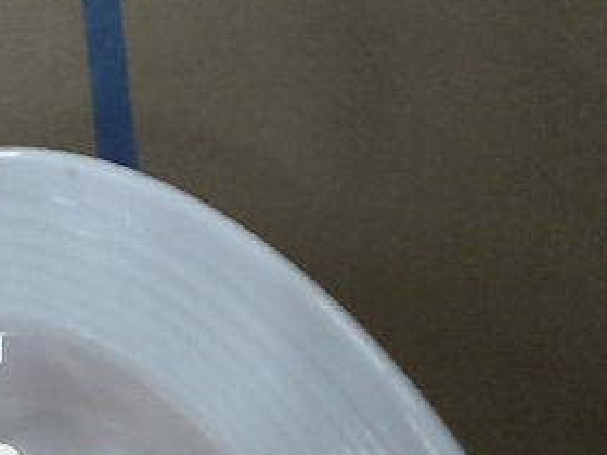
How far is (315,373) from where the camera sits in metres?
0.139

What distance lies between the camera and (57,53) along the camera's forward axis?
0.691ft

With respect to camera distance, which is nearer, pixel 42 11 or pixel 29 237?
pixel 29 237

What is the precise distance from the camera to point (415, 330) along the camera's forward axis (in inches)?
6.55

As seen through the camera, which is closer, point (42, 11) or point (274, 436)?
point (274, 436)

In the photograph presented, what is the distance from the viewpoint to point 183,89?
0.192 meters

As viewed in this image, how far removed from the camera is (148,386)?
0.517 feet

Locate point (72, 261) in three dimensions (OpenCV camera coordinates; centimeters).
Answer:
(-3.8, 0.6, 16.2)

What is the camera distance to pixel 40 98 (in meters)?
0.213

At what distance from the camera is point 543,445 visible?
15.5cm

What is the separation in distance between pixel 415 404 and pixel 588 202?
0.043m

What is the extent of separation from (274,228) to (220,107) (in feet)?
0.085

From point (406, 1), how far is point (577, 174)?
0.040 metres

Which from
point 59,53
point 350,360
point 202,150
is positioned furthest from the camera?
point 59,53

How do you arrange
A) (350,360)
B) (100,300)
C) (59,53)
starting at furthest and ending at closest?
1. (59,53)
2. (100,300)
3. (350,360)

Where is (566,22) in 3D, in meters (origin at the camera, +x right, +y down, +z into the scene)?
(0.039, -0.031, 0.156)

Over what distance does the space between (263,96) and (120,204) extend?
4.0 cm

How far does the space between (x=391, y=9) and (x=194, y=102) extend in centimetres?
4.2

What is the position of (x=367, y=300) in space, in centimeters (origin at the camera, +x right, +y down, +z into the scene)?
(1.0, 1.2, 17.1)

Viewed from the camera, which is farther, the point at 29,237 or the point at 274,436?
the point at 29,237

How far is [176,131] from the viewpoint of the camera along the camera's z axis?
193 mm

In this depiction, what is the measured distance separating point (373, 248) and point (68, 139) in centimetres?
7.4

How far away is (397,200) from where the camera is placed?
16.9 cm
